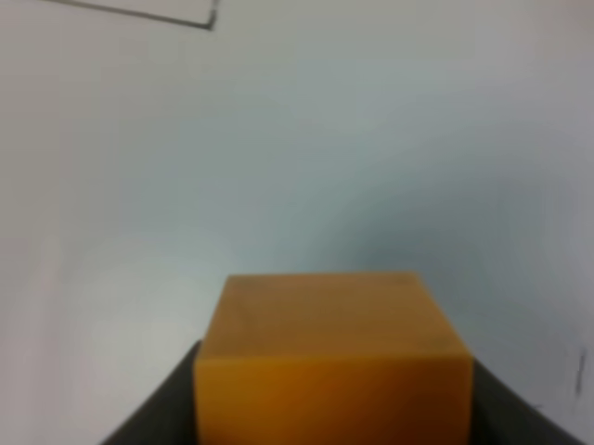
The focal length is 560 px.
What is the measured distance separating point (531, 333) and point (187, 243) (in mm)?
170

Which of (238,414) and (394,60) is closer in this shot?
(238,414)

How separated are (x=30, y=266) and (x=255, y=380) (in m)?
0.216

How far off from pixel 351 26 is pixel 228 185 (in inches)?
3.93

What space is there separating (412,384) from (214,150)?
0.203 meters

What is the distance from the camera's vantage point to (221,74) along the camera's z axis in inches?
10.97

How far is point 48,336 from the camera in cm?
26.8

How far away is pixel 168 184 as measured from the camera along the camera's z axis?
0.899 ft

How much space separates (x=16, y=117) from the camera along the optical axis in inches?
10.84

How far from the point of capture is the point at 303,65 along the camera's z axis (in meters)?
0.280

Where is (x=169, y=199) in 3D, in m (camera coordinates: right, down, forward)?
(-0.063, -0.011, 0.273)

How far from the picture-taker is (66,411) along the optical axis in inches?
10.46

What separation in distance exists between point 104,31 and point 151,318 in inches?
5.57

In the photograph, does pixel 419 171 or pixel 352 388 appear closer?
pixel 352 388

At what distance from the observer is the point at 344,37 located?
281 millimetres

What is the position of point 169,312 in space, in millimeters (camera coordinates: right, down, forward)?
(-62, 43, 269)

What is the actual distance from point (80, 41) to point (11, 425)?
0.609ft

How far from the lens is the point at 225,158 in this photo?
0.275 meters

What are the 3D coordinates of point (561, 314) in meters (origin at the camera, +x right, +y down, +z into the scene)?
(0.125, 0.043, 0.272)

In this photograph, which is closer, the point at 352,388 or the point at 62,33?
the point at 352,388

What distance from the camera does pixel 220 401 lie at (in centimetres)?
9.1
